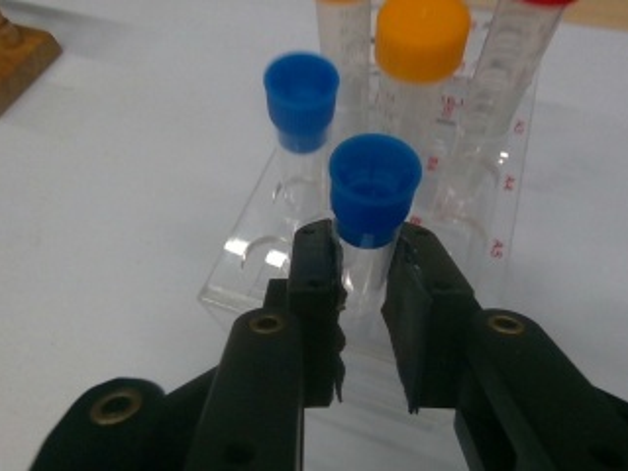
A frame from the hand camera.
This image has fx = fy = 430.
<question>Which is at less depth: the surface at 395,89 or the surface at 328,428? Return JSON.</question>
<answer>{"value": "surface at 395,89"}</answer>
<question>How far is the surface at 205,214 from me, looking through this camera? Give it in cm. Return JSON.</question>
<answer>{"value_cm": 21.8}</answer>
<question>Distance, the surface at 585,366 to the surface at 328,428? Give it in cm. Return JSON.</question>
<answer>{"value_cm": 10.6}</answer>
<question>Which sits in front relative to the camera, the surface at 585,366 or the surface at 252,128? Return JSON.</question>
<answer>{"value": "surface at 585,366"}</answer>
<question>Calculate the distance from the surface at 395,89 to the surface at 252,128. Give it in cm. Return JSON.</question>
<answer>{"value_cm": 15.4}</answer>
<question>Distance of the surface at 240,146 from the lens? Give it in cm. Return JSON.</question>
<answer>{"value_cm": 23.9}</answer>
